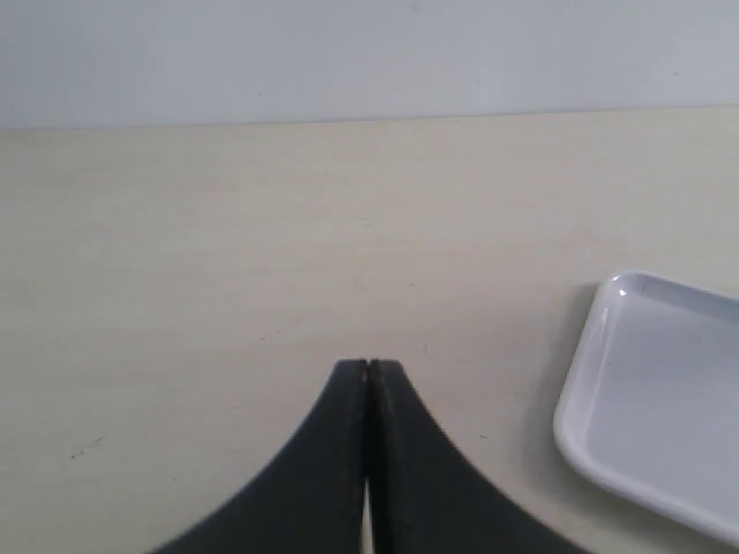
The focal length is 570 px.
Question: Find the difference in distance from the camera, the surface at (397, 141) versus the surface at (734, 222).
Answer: 12.7 centimetres

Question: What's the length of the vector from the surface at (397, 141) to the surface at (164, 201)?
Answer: 25.5 centimetres

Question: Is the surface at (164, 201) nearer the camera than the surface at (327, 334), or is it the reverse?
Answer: the surface at (327, 334)

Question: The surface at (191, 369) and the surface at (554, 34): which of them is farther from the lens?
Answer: the surface at (554, 34)

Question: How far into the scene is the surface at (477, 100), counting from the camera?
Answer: 67.4 centimetres

